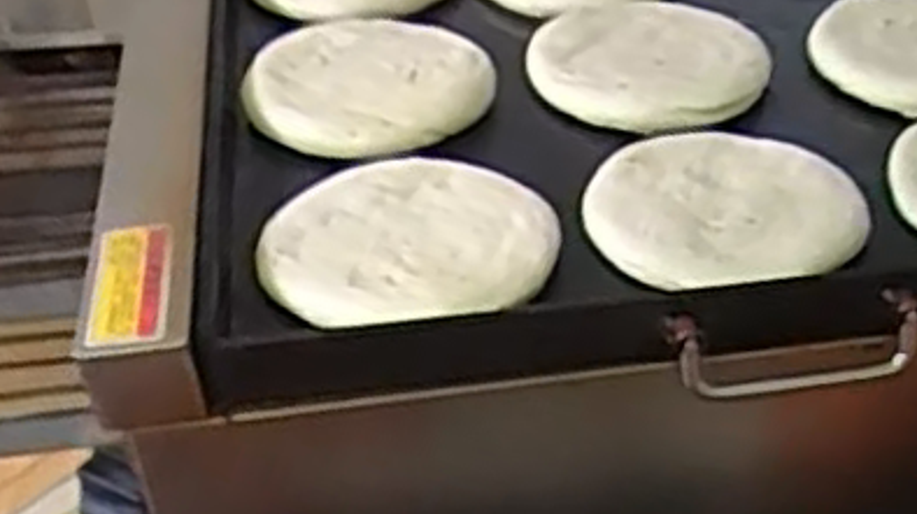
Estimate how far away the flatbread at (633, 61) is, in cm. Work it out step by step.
Edges: (525, 69), (771, 69)
Real size ~ 13.7 cm
Apparent size = 771 - 525 = 246 px
Focal length ~ 1390 px
Depth = focal length * real size / apparent size = 1390 * 13.7 / 246 = 77.4 cm
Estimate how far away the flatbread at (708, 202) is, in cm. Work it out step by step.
Edges: (582, 227), (863, 194)
Real size ~ 13.5 cm
Apparent size = sqrt((863 - 582)**2 + (227 - 194)**2) = 283 px
Depth = focal length * real size / apparent size = 1390 * 13.5 / 283 = 66.3 cm
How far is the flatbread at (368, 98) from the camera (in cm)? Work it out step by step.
Edges: (240, 90), (496, 90)
Real size ~ 13.7 cm
Apparent size = 496 - 240 = 256 px
Depth = focal length * real size / apparent size = 1390 * 13.7 / 256 = 74.4 cm
